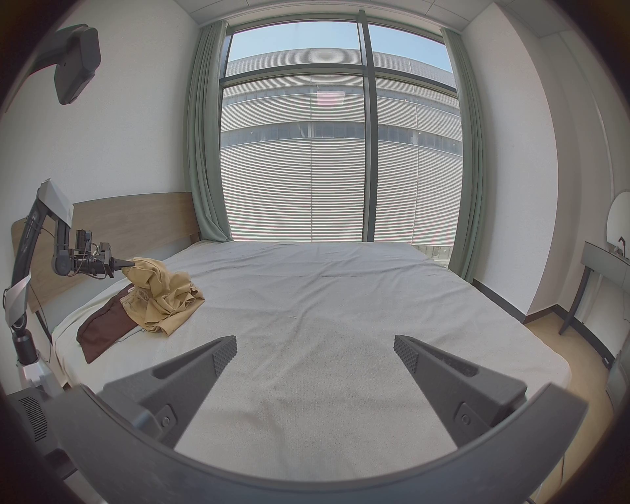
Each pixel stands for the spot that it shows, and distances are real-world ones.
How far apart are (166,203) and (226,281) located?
972mm

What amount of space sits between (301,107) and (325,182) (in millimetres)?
747

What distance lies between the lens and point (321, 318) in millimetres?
517

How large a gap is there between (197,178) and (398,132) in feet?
5.95

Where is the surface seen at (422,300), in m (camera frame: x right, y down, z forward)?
(0.422, 0.188, 0.578)

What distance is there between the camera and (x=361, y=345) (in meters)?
0.40

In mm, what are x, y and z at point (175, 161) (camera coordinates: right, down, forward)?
(-1240, -805, 1138)

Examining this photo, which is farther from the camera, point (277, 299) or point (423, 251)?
point (423, 251)

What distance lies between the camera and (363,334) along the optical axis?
43.7cm

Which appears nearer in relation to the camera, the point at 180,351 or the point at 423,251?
the point at 180,351

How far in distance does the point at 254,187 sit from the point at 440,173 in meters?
1.74

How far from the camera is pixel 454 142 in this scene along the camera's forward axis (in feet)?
3.80

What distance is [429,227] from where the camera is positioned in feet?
4.66

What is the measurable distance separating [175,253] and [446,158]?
100.81 inches

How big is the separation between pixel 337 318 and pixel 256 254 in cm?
80.4

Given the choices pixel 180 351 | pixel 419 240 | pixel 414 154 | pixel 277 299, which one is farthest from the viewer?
pixel 419 240

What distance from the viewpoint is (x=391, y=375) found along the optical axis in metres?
0.30

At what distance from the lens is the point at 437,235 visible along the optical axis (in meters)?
1.43

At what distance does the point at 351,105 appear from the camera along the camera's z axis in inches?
48.89

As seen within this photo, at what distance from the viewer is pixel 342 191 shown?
4.859 ft

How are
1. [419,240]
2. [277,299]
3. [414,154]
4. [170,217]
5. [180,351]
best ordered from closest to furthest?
[180,351] → [277,299] → [170,217] → [414,154] → [419,240]

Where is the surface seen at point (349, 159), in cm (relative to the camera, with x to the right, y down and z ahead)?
(32.2, -82.9, 139.8)

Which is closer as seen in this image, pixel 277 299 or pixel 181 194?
pixel 277 299
